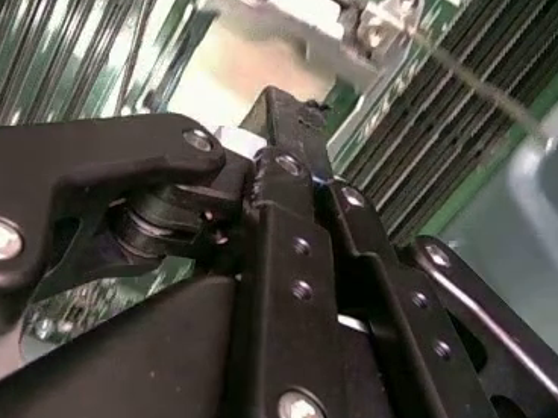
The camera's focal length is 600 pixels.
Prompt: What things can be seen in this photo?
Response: A black jointed gripper with metal screws, rows of long ridged strips, green surfaces, a blurry thin rod and a smooth greyish object at the right are in view.

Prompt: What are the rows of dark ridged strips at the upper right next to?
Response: They are next to a green surface, with the smooth greyish object at the right beyond it.

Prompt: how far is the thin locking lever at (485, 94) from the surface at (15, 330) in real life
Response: About 16.5 cm.

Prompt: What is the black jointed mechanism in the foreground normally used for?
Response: Gripping and holding objects

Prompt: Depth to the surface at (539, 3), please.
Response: Maybe 17.8 cm.

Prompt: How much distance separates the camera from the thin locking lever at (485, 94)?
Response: Its depth is about 19.4 cm.

